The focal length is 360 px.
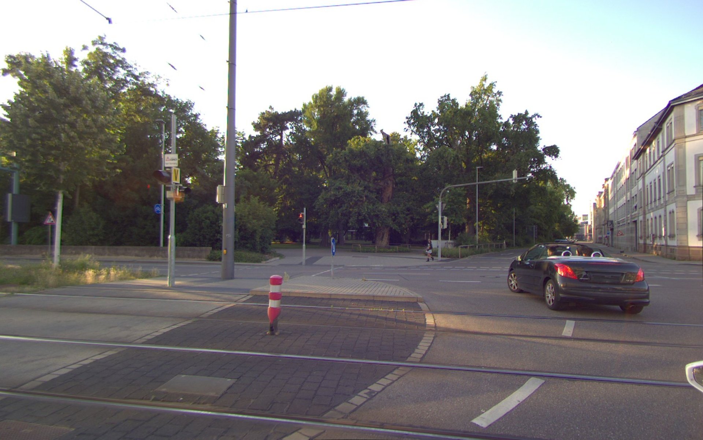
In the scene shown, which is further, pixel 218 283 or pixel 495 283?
pixel 495 283

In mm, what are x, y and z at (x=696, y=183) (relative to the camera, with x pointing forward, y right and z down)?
(27582, 26177, -2882)

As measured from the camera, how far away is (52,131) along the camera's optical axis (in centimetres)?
1207

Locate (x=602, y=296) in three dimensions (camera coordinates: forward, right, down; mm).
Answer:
(6669, 4594, 1304)

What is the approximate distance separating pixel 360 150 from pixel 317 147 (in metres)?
15.5

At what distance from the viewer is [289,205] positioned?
6714 cm

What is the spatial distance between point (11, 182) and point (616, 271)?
37.5 meters

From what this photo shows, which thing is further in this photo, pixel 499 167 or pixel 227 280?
pixel 499 167

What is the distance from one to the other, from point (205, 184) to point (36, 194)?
12588mm

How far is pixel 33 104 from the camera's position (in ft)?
38.7

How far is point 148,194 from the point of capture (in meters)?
25.8

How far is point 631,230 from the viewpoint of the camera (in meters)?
53.7

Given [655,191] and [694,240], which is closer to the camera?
[694,240]

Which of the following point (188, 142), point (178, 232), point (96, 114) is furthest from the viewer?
point (188, 142)

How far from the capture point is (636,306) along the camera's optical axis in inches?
259

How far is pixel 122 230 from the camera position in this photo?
26809 mm

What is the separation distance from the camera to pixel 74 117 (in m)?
12.1

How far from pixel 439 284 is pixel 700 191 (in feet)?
95.2

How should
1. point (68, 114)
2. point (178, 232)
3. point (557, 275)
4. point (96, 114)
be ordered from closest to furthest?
point (557, 275) < point (68, 114) < point (96, 114) < point (178, 232)

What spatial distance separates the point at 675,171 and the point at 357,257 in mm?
26224

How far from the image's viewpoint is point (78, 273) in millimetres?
11302

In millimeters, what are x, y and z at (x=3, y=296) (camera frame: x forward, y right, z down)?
(7639, -7439, 1510)

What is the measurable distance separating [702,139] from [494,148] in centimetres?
1852
